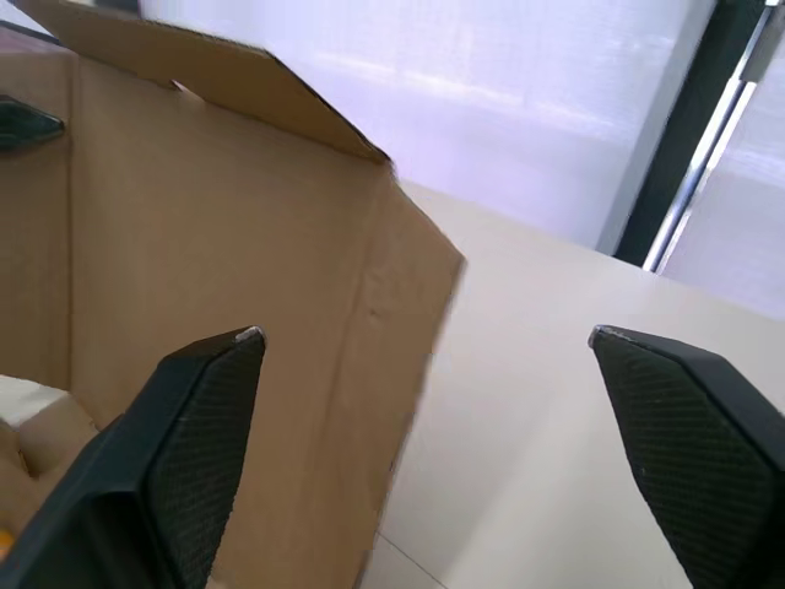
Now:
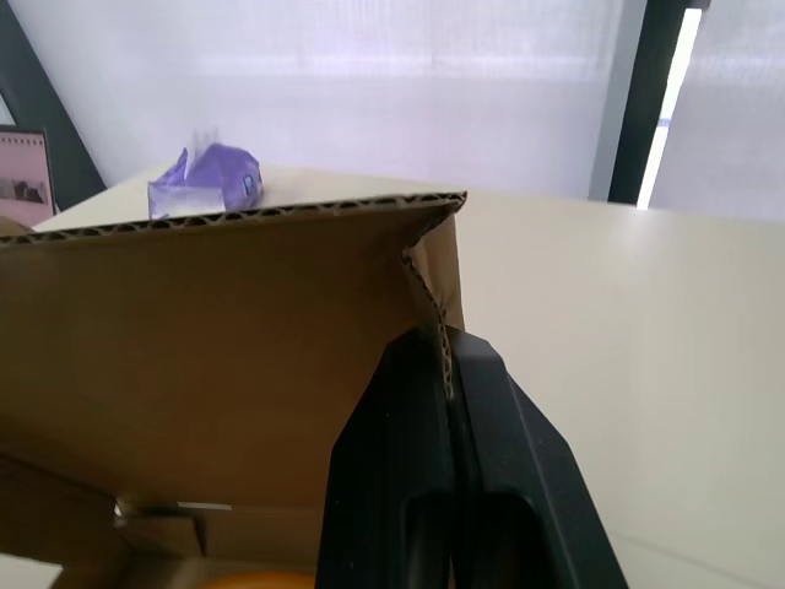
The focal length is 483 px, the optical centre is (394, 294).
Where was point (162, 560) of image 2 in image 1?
out of view
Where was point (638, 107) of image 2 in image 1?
[657, 181]
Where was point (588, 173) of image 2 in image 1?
[596, 239]
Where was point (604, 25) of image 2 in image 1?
[641, 91]
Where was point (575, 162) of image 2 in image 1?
[586, 225]
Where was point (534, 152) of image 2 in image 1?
[547, 204]
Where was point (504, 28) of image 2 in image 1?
[543, 73]
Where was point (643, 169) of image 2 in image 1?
[650, 248]
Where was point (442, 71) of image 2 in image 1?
[476, 102]
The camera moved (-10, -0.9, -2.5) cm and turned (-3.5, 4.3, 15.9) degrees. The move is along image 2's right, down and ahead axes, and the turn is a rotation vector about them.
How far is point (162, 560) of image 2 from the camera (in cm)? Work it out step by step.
Same point in image 1: out of view, so can't triangulate
Estimated depth: about 25.5 cm
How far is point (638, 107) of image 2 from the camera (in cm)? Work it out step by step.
Same point in image 1: (657, 181)
Lens distortion: small
Without the rotation = (657, 181) rotated by (3.5, -4.3, -15.9) degrees = (573, 92)
Disparity in x = 573 - 638 = -65 px
Pixels from centre = 573 - 394 = 179 px
Depth = (focal length * move right - pixels from centre * move ahead) / disparity = (483 * (-10) - 179 * (-2.5)) / (-65) = (-4830 - (-447.5)) / (-65) = -4382.5 / (-65) = 67.4 cm
